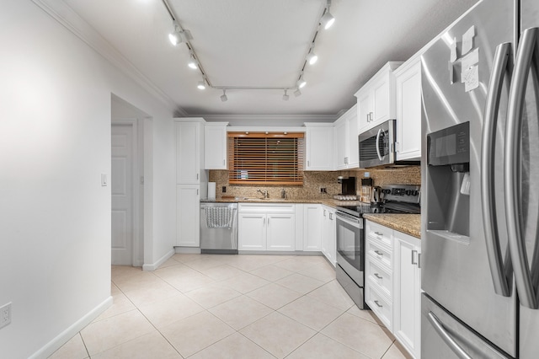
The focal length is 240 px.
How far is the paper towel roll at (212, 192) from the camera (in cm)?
438.3
